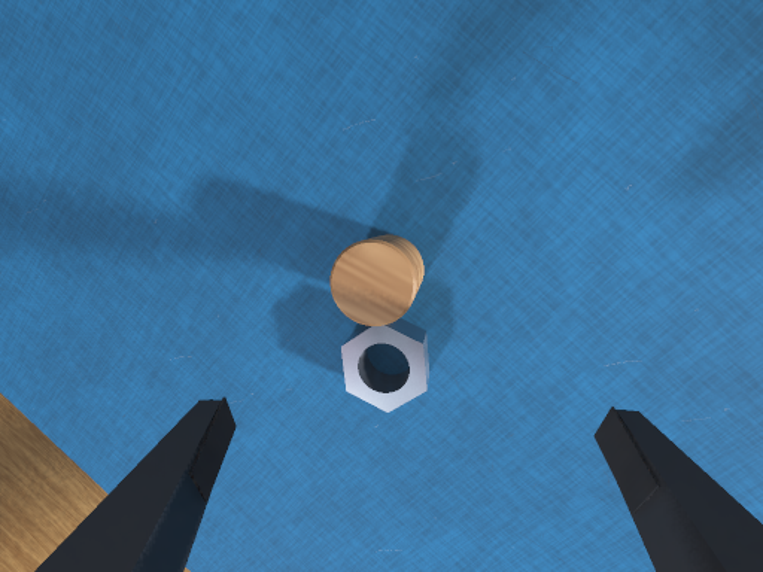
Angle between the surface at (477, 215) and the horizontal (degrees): 0
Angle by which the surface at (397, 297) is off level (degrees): 0
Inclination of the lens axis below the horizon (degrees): 75
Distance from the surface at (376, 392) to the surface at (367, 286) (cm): 6
